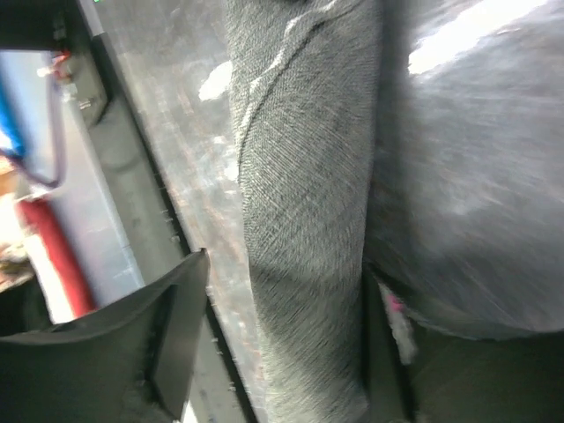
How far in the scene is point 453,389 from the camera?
6.0 centimetres

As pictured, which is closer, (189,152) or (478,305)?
(478,305)

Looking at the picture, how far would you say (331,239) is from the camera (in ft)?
0.378

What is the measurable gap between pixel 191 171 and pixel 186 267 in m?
0.125

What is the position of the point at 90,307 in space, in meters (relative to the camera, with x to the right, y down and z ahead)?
(-0.318, 0.160, 0.572)

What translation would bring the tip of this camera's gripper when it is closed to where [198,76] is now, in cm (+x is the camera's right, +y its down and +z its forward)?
(-4.6, -10.0, 5.2)

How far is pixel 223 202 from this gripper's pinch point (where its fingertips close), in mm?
83

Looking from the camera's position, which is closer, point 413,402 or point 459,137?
point 413,402

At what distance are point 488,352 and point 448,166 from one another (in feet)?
0.262

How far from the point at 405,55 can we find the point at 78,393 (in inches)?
4.97

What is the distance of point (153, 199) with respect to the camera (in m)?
0.292

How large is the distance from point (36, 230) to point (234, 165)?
57.6cm

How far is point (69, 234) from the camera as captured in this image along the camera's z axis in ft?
1.878

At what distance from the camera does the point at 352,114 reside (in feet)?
0.363

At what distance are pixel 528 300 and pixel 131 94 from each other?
283 millimetres

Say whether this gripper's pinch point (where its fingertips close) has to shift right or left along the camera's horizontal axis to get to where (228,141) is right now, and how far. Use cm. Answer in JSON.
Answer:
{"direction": "left", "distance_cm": 2.8}

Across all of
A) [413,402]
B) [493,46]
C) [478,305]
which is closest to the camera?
[413,402]

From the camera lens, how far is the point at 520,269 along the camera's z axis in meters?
0.108

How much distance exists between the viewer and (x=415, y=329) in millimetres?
74

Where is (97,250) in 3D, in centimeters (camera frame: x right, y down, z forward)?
(-25.4, 5.3, 47.4)

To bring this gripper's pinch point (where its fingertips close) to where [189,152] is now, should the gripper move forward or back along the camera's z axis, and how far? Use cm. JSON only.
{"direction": "forward", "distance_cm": 8.2}

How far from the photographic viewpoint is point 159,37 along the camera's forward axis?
0.720 ft

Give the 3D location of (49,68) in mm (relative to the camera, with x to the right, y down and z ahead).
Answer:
(-268, -167, 396)

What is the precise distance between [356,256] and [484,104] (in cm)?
6.1

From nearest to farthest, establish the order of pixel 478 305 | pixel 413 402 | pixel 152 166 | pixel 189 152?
1. pixel 413 402
2. pixel 478 305
3. pixel 189 152
4. pixel 152 166

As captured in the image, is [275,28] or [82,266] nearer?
[275,28]

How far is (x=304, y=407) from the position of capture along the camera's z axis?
0.127 metres
